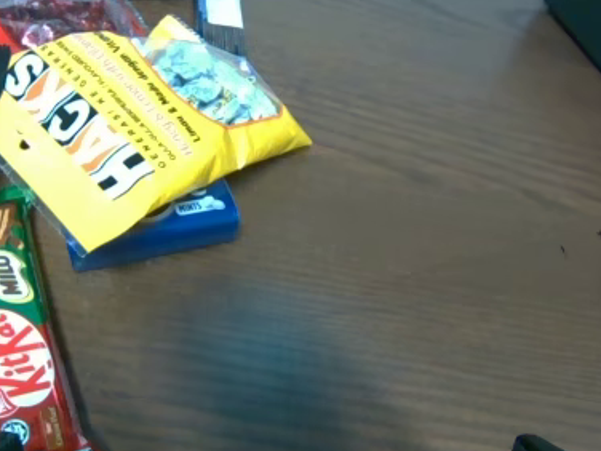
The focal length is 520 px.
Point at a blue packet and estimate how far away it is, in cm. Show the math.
Location: (195, 223)
Edge pixels: (72, 262), (235, 207)
Span in pixels = sqrt((235 - 72)^2 + (262 - 207)^2) = 172 px
Real span ≈ 7.7 cm
Distance = focal length * real span / span in pixels = 520 * 7.7 / 172 = 23.3 cm
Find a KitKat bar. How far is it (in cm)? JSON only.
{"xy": [31, 411], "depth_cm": 17.6}
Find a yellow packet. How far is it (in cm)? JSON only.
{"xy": [131, 119], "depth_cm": 21.8}
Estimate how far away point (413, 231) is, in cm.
29.2
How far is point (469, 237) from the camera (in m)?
0.298
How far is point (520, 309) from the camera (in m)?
0.275
